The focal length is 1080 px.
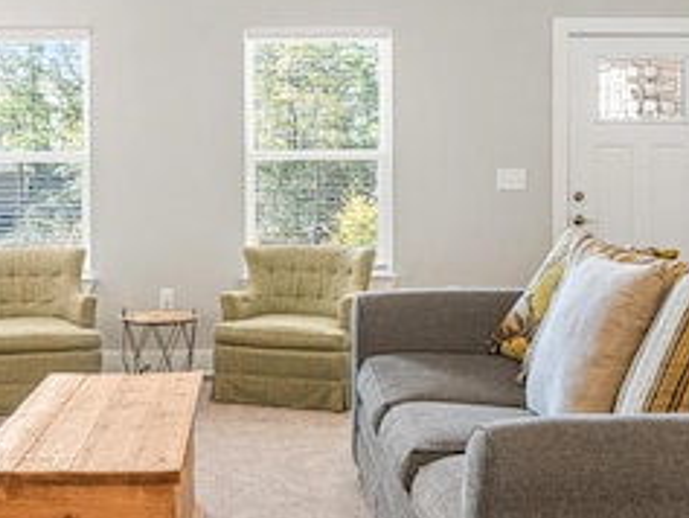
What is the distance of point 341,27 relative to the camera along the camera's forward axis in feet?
20.1

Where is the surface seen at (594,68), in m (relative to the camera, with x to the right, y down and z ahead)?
(1.45, -1.12, 6.34)

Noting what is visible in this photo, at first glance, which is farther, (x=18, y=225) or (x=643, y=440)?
(x=18, y=225)

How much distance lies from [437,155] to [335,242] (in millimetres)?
780

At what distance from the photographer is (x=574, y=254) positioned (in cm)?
361

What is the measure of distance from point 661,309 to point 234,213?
3.70 meters

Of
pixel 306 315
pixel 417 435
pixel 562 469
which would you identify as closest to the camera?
pixel 562 469

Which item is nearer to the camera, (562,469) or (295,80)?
(562,469)

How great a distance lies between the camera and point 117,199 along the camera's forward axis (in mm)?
6090

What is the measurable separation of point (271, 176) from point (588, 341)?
3.62 metres

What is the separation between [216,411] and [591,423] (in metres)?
3.47

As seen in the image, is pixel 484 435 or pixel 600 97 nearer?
pixel 484 435

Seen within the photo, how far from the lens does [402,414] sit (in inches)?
123

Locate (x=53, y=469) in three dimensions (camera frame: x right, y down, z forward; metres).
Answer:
(-0.68, 0.49, 2.53)

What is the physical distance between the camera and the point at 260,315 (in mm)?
5693

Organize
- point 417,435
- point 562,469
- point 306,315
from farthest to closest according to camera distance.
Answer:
point 306,315, point 417,435, point 562,469

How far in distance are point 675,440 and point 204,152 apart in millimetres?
4465

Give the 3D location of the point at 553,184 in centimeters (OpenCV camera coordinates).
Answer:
(120, -44, 635)

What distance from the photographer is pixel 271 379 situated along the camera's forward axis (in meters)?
5.36

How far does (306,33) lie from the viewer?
6.13m

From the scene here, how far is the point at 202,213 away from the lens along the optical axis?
6.15 m

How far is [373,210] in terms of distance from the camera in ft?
20.7

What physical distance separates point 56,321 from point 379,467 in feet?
8.65
